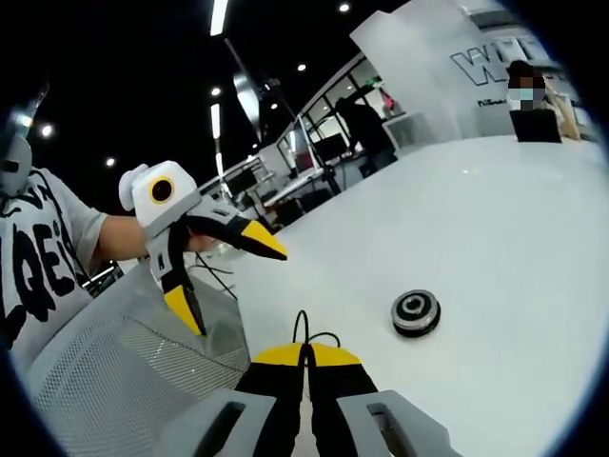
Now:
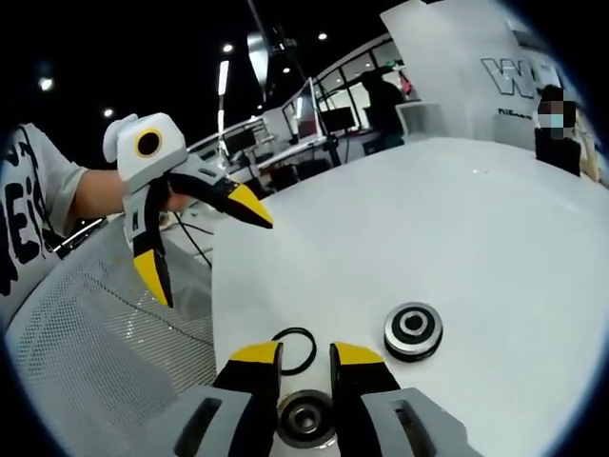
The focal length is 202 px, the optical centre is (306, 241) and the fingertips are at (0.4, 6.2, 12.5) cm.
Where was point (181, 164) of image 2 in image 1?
[195, 206]
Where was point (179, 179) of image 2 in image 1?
[195, 221]
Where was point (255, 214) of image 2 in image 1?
[269, 248]
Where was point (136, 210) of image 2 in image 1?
[160, 252]
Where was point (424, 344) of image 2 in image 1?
[425, 318]
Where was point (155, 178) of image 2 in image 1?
[173, 222]
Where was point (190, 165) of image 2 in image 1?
[204, 206]
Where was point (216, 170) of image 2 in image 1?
[228, 209]
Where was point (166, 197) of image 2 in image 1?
[186, 238]
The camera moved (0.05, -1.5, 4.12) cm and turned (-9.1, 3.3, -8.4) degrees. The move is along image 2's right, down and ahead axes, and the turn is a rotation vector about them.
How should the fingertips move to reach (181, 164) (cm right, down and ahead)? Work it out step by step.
Same point in image 1: (195, 206)
Lens distortion: too large to triangulate
Depth by eye: about 17.6 cm
Right of the camera: about -13.5 cm
Down from the camera: about -8.4 cm
From the fingertips = (right, down, depth) - fingertips = (-13.5, -8.4, 17.6) - (0.4, 6.2, 12.5) = (-13.9, -14.6, 5.1) cm
If I closed now, would that point be between the fingertips? no
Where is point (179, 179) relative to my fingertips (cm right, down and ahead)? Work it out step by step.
Same point in image 1: (195, 221)
Lens distortion: too large to triangulate
Depth by eye: about 17.0 cm
Right of the camera: about -13.0 cm
Down from the camera: about -6.4 cm
From the fingertips = (right, down, depth) - fingertips = (-13.0, -6.4, 17.0) - (0.4, 6.2, 12.5) = (-13.4, -12.6, 4.5) cm
If I closed now, would that point be between the fingertips? no
